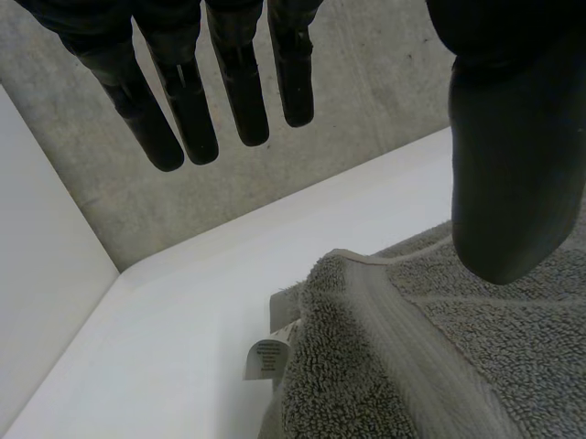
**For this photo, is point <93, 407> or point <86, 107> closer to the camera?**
point <93, 407>

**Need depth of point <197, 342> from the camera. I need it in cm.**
36.9

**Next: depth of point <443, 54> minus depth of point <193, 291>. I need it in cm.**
18.9

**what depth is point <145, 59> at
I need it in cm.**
59.8

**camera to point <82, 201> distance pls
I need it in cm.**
64.1

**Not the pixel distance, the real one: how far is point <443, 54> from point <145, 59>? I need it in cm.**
53.6

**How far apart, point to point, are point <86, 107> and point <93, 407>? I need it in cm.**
48.3

